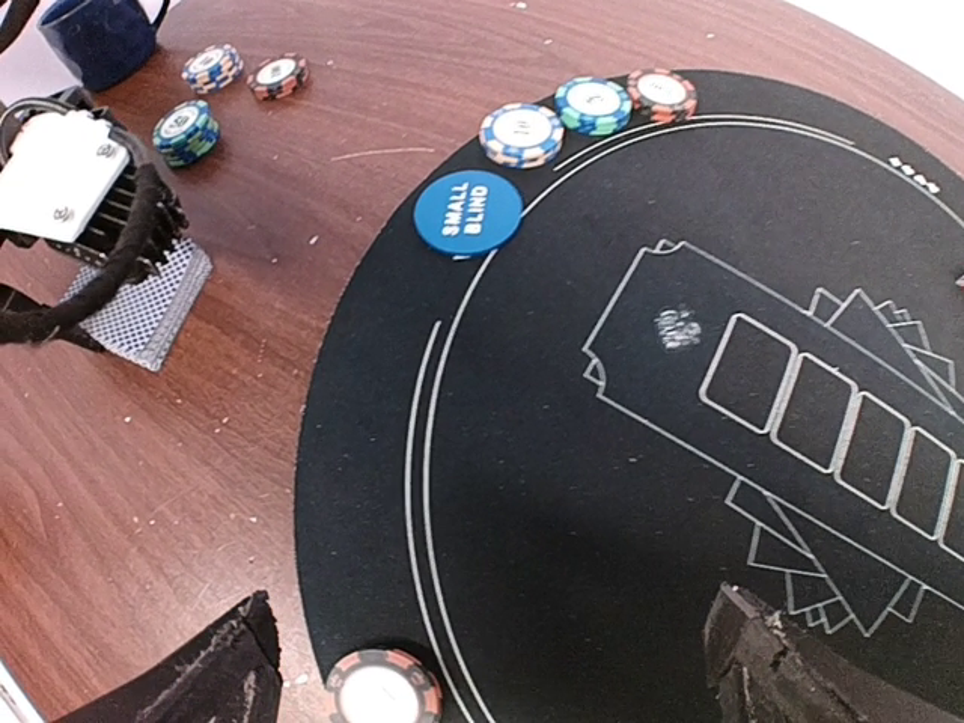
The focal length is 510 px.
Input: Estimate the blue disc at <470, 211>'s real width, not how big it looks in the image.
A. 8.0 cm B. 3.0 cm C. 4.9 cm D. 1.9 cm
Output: C.
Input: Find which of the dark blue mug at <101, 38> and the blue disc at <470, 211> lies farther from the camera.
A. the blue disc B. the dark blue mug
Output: B.
